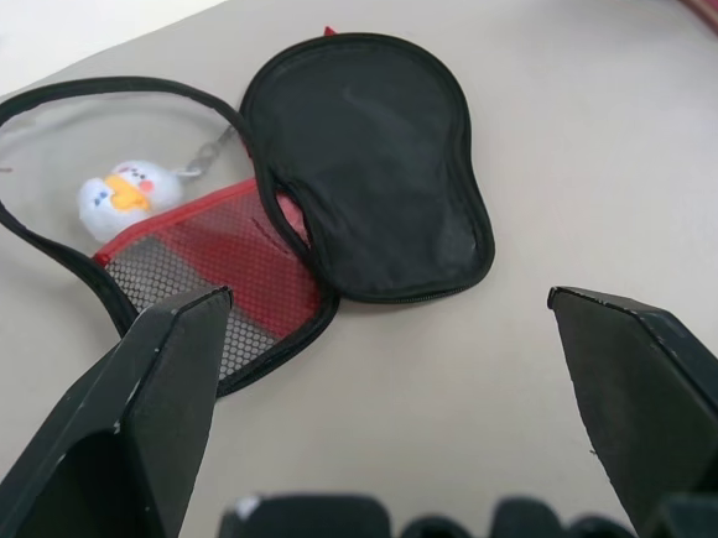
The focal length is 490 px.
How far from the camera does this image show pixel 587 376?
0.09m

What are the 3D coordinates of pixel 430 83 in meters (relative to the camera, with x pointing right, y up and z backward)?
(0.051, 0.134, -0.350)

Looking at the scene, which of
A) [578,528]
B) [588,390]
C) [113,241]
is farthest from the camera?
[113,241]

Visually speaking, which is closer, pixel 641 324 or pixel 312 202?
pixel 641 324

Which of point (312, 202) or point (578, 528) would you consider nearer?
point (578, 528)

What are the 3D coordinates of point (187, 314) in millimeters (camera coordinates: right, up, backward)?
(-27, -7, -78)

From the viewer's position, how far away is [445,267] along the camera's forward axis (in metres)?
0.28

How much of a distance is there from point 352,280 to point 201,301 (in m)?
0.18

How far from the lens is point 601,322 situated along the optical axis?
0.281ft

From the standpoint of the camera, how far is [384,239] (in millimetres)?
285

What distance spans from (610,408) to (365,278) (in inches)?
7.61

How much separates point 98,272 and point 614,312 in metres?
0.21

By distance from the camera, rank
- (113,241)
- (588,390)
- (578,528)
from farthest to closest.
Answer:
1. (113,241)
2. (588,390)
3. (578,528)

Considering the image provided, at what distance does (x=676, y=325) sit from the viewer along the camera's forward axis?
74 mm

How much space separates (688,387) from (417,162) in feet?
0.86

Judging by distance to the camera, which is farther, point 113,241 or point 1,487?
point 113,241

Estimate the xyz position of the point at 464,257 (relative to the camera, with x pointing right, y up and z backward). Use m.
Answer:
(0.061, 0.006, -0.285)

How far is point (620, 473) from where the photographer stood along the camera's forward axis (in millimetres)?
79

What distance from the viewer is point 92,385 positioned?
2.47 inches

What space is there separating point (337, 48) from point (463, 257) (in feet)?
0.64

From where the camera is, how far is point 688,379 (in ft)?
0.21

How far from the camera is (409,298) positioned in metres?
0.27
